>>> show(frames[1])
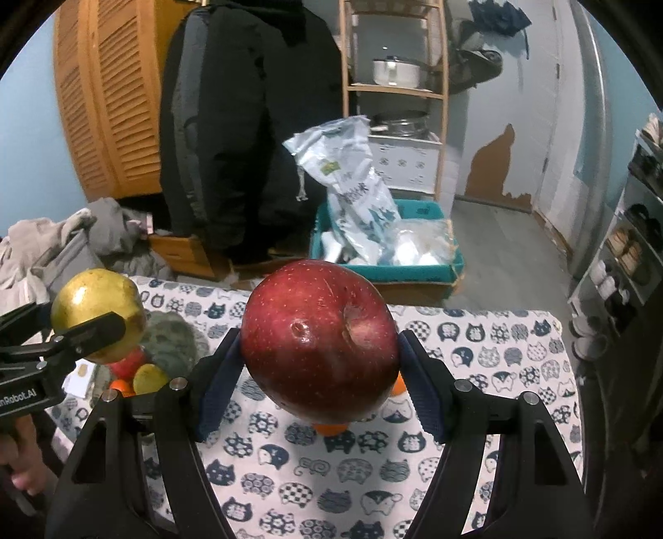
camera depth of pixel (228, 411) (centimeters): 29
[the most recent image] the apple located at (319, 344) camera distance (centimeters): 9
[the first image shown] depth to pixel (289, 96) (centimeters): 50
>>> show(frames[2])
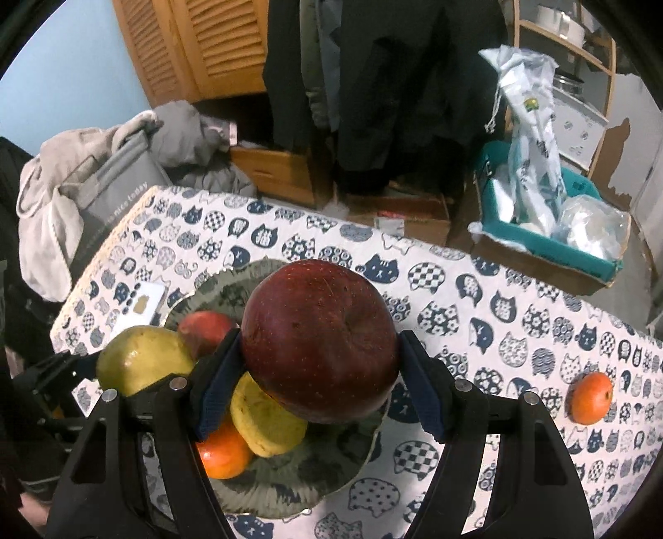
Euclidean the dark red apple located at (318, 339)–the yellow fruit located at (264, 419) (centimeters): 12
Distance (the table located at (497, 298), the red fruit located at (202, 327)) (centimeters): 30
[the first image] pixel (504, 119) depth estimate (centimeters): 103
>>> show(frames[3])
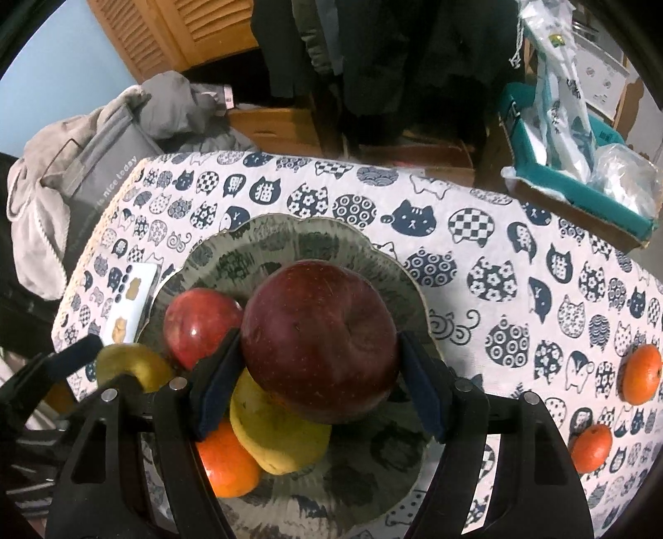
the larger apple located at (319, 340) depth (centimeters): 9
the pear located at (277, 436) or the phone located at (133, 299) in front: pear
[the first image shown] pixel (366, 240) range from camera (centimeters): 59
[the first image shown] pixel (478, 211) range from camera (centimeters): 137
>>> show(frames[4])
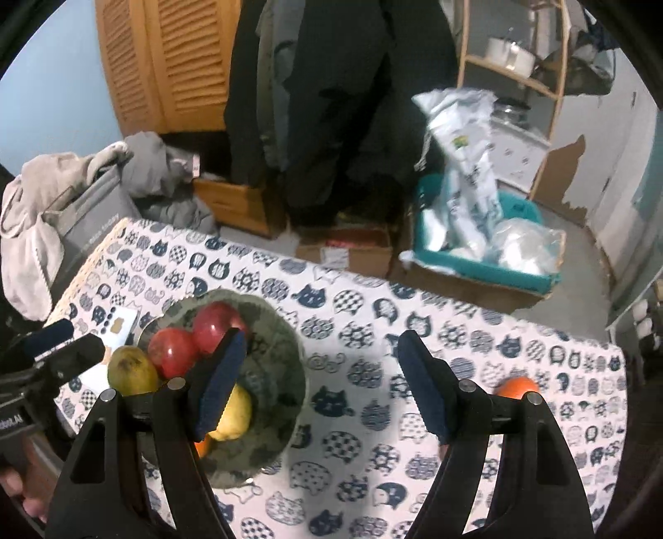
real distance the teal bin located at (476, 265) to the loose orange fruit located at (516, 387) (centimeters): 25
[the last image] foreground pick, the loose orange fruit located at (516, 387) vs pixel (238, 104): loose orange fruit located at (516, 387)
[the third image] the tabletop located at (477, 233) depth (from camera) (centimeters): 18
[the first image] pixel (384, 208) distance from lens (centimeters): 64
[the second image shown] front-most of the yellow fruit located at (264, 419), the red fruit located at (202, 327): yellow fruit
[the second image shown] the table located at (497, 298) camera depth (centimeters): 23
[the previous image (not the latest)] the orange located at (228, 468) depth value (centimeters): 12
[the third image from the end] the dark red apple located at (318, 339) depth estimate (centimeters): 9
